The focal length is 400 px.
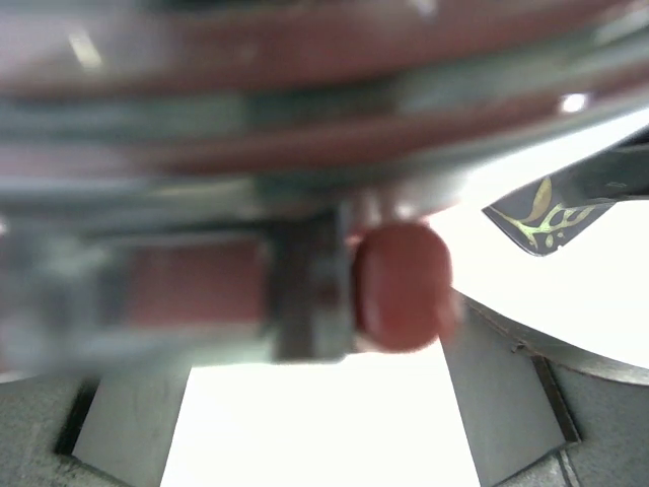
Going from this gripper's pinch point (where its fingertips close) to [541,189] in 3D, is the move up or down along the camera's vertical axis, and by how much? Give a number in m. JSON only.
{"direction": "up", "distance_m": 0.058}

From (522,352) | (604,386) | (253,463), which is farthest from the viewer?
(253,463)

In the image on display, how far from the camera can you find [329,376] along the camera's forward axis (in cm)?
25.1

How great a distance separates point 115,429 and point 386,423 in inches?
7.72

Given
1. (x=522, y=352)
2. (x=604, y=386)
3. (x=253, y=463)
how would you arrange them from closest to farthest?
(x=604, y=386), (x=522, y=352), (x=253, y=463)

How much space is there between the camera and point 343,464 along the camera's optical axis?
245 millimetres

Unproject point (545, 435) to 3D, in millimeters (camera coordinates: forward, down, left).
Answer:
(78, 38, -44)

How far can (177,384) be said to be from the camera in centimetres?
12.4

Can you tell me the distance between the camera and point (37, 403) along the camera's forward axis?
0.209ft

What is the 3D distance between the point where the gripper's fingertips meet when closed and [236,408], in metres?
0.140

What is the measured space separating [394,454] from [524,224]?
6.54 inches

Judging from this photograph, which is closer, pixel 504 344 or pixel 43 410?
pixel 43 410

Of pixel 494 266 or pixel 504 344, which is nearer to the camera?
pixel 504 344

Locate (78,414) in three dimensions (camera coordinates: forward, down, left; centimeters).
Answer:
(7.4, 3.2, 4.7)

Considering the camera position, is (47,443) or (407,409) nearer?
(47,443)

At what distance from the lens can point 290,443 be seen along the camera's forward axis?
246 millimetres

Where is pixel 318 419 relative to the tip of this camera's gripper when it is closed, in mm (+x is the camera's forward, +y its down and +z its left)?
(99, 89, 3)

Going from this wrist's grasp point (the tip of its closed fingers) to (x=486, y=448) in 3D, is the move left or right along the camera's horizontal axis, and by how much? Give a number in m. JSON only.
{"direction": "right", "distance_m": 0.045}

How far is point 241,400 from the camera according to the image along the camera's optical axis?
0.816ft

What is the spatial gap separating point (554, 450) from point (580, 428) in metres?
0.011

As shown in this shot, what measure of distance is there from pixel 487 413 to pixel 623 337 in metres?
0.217

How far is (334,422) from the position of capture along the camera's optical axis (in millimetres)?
248

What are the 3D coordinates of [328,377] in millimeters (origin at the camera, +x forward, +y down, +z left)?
(251, 83, -1)

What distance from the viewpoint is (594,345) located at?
0.844ft

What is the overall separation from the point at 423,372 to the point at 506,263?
0.300 feet

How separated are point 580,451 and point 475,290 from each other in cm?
20.0

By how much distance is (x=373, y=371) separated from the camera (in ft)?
0.828
